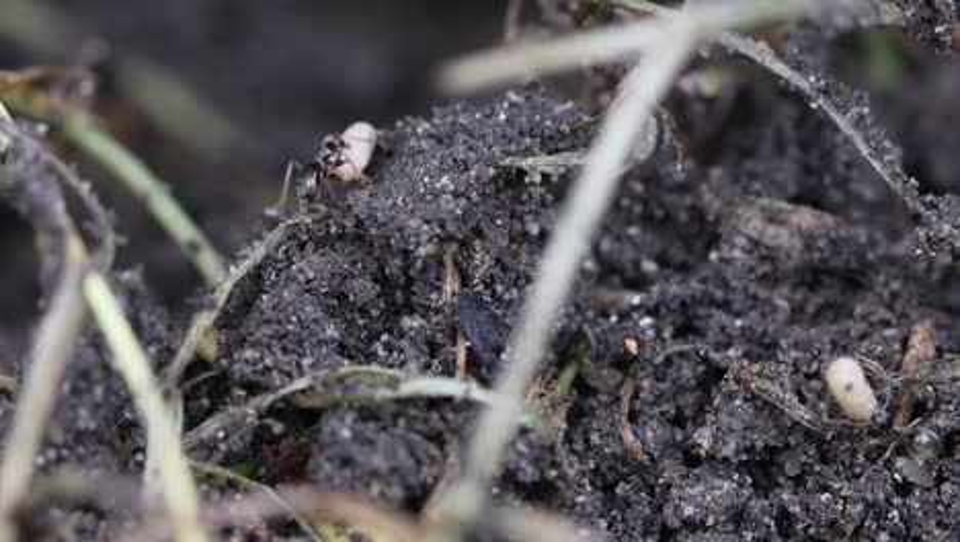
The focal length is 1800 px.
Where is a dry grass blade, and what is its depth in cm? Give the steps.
Pixel: (573, 249)
Opposite edges: (470, 512), (680, 23)
Apparent size = √((680 - 470)² + (512 - 23)²) = 532 px
Physical size ≈ 2.0 cm
Depth = focal length · physical size / apparent size = 1800 · 2.0 / 532 = 6.8 cm
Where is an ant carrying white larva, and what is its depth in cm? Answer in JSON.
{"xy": [331, 165], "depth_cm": 8.4}
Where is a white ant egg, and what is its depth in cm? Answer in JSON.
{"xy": [852, 389], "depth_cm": 7.9}
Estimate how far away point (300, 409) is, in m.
0.077
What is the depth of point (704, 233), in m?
0.091
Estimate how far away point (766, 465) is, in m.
0.081
